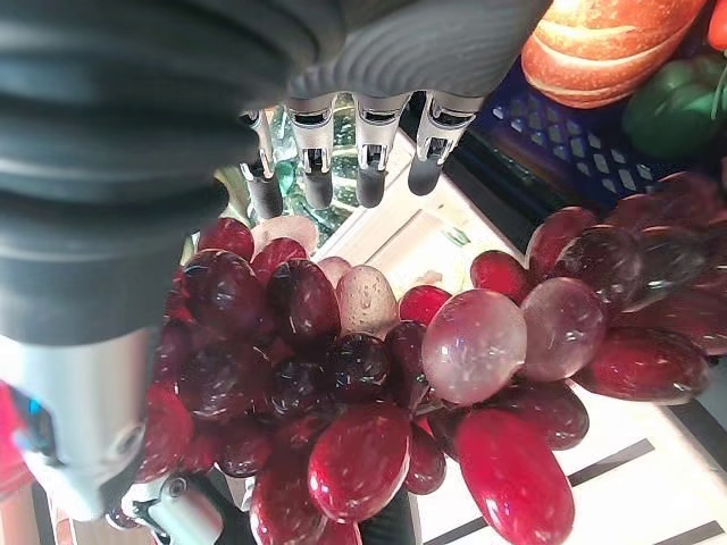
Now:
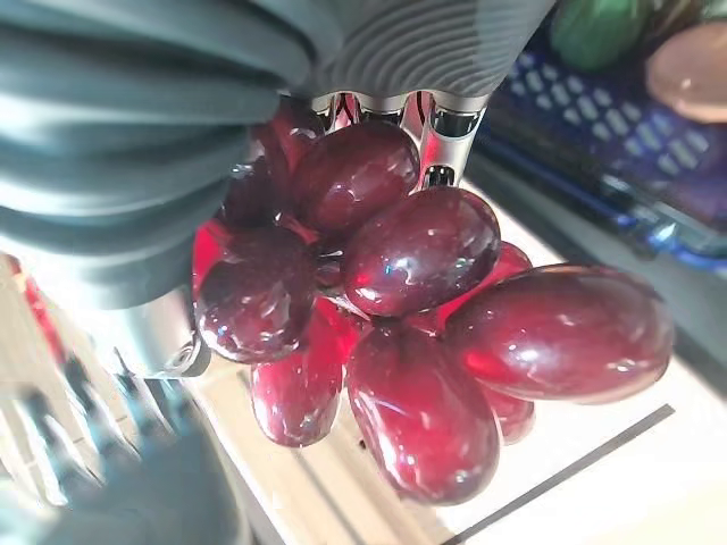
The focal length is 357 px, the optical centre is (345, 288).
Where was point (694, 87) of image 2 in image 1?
out of view
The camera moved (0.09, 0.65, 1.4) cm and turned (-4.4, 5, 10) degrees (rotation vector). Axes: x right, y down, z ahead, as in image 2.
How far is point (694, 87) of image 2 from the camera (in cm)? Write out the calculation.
Same point in image 1: out of view, so can't triangulate
Depth ≈ 27.1 cm
